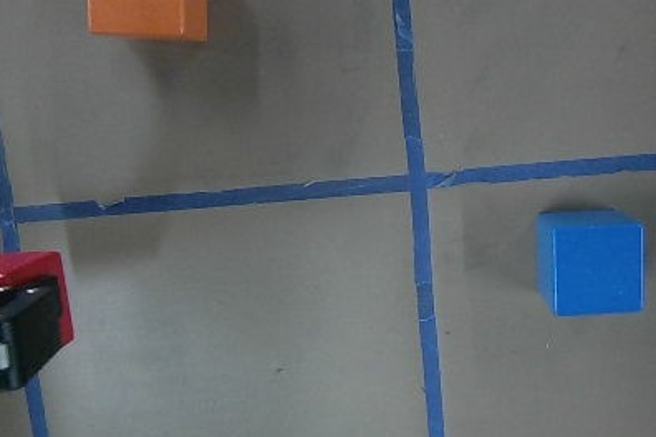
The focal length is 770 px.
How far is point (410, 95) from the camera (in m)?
0.449
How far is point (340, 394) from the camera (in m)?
0.479
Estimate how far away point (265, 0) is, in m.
0.441
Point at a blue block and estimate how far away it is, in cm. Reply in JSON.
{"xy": [588, 249], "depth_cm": 41.1}
